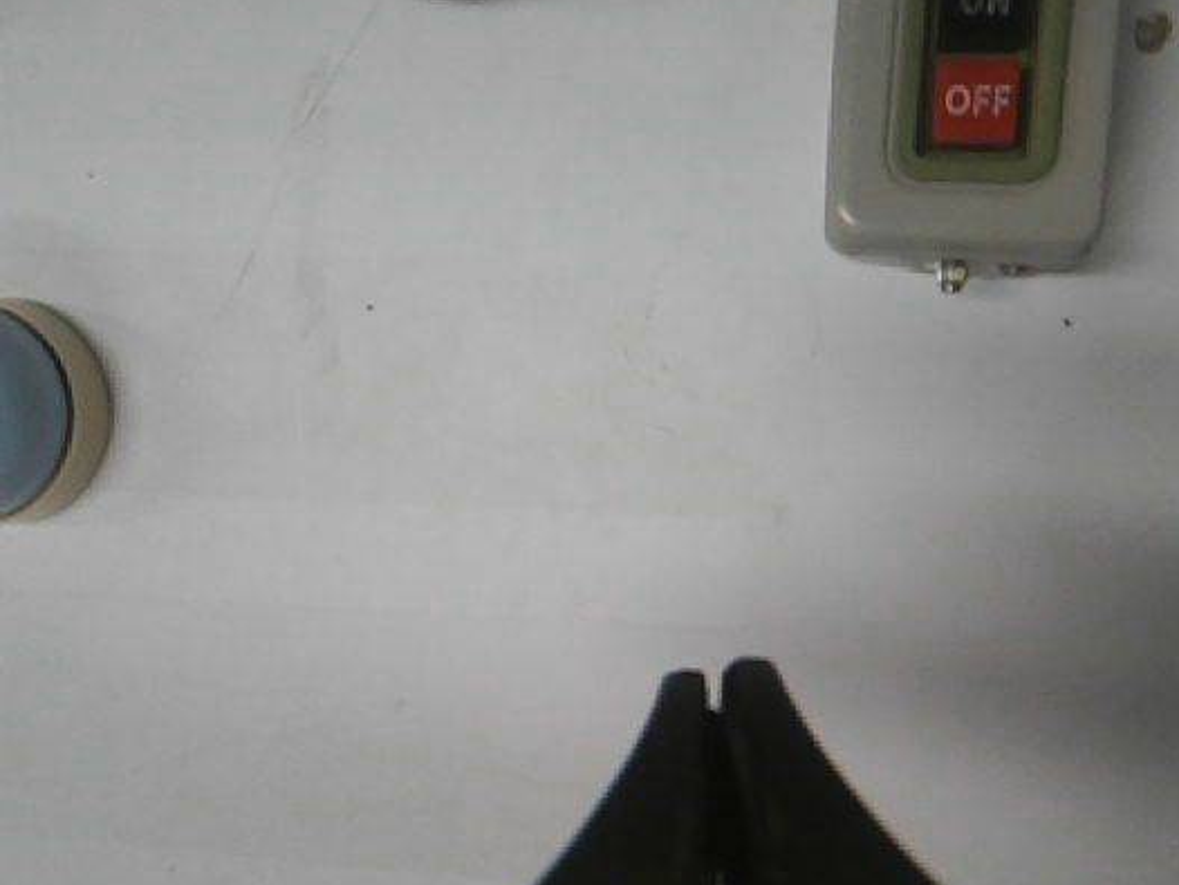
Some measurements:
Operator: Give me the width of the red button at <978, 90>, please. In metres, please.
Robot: Around 0.018 m across.
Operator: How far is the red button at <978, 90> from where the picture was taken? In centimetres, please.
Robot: The red button at <978, 90> sits about 23.1 cm away.
